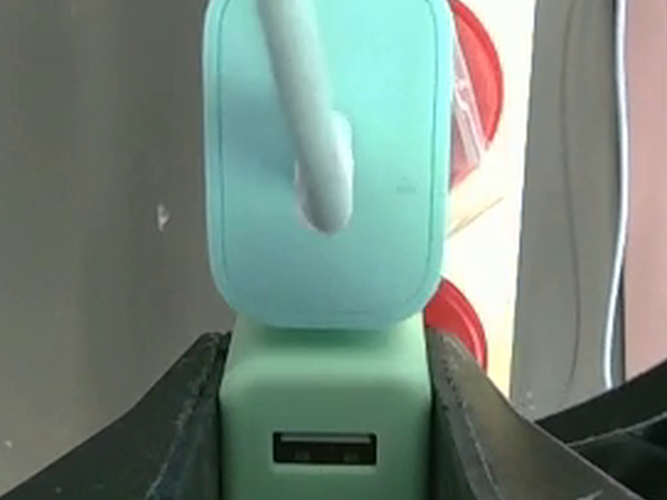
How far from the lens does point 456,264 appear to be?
157mm

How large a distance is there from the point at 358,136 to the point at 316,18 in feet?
0.045

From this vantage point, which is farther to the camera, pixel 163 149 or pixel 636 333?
pixel 636 333

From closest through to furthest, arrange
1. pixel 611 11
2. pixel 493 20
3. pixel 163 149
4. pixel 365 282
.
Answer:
pixel 365 282
pixel 493 20
pixel 163 149
pixel 611 11

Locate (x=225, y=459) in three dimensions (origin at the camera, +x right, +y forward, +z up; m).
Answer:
(-0.013, 0.118, -0.026)

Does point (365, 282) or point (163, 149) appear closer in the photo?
point (365, 282)

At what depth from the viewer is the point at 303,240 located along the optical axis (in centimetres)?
11.1

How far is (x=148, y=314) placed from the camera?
0.260 meters

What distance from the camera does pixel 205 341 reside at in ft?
0.466

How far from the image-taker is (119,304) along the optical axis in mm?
254

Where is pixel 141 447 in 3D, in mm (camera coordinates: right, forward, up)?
(-20, 99, -20)

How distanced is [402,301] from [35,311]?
150 mm

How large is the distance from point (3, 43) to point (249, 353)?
142mm

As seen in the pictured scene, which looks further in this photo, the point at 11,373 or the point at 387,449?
the point at 11,373

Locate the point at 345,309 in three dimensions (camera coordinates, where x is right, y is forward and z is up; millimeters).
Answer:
(1, 113, -7)

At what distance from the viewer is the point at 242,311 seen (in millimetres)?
115

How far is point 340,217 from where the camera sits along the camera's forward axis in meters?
0.109

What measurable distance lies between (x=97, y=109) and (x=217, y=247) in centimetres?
14.2

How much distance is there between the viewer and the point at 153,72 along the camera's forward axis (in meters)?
0.252

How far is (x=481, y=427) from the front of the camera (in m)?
0.105

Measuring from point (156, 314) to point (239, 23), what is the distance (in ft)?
0.547

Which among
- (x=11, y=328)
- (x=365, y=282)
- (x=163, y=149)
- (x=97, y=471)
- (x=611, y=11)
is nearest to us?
(x=97, y=471)

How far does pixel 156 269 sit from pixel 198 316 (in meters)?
0.020
